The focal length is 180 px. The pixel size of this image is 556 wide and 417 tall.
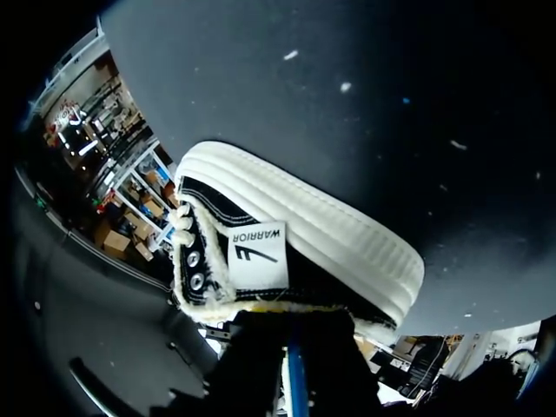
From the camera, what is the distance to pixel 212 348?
2.975 meters

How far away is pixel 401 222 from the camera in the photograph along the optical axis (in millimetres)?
75

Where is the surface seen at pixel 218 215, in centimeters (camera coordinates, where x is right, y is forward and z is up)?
(-4.9, 11.8, 0.5)

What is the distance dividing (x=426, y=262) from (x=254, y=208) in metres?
0.106

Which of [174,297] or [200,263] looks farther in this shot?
[174,297]

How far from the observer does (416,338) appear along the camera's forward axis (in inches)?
64.50

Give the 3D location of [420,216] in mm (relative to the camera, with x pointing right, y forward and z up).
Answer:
(56, 64, 2)

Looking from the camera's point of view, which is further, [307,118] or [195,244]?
[195,244]

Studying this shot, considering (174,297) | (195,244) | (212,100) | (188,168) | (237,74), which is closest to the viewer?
(237,74)

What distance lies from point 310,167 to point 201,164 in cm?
9.3

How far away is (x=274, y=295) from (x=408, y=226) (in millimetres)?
74

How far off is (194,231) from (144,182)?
8.502 ft

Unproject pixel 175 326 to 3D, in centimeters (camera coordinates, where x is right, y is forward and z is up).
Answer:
(-254.9, 299.4, -233.5)

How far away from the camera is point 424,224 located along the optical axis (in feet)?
0.213

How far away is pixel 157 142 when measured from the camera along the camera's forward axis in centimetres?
175.9

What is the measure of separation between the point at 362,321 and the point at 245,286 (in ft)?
0.206

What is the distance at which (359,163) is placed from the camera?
0.068 m

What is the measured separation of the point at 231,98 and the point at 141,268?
13.826 feet

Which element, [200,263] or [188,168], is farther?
[188,168]

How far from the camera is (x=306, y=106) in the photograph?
6.1 centimetres

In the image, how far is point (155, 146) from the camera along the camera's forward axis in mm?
1765

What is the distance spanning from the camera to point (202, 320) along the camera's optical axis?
8.5cm

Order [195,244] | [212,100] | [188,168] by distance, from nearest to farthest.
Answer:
[212,100]
[195,244]
[188,168]
